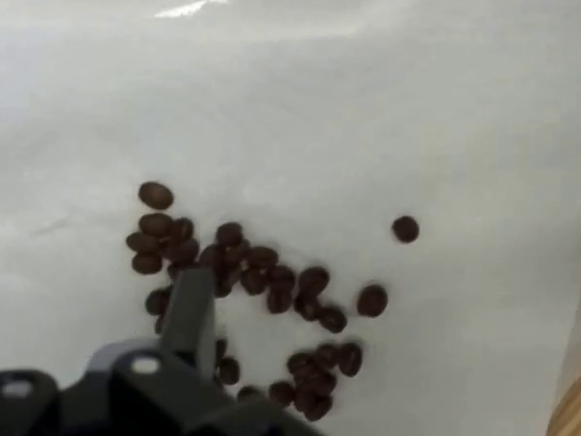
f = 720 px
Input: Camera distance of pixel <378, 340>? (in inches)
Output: 9.6 in
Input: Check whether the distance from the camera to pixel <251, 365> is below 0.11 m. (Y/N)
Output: N
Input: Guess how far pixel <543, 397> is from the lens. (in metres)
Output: 0.257 m
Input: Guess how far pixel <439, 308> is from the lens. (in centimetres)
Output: 24.0 cm
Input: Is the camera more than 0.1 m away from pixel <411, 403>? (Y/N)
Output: Y
